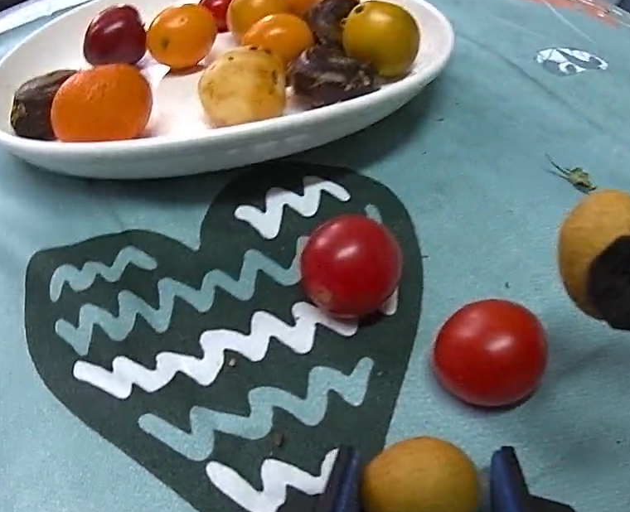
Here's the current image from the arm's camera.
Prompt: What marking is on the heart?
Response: White and light teal zigzag lines

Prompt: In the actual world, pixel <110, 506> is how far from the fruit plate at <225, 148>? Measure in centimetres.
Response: About 11.7 centimetres.

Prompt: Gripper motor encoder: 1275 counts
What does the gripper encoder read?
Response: The gripper motor encoder reads 1275 counts.

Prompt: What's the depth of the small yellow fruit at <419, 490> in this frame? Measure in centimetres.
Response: Roughly 9.9 centimetres from the viewpoint.

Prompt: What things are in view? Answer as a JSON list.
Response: ["white plate", "small round fruits", "dark wrinkled items", "tablecloth", "dark heart print", "gripper fingers"]

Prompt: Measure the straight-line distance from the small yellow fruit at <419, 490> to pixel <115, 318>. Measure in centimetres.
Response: About 10.9 centimetres apart.

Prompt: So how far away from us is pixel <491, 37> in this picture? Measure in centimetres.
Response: Estimated at 29.7 centimetres.

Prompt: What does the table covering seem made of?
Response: Fabric

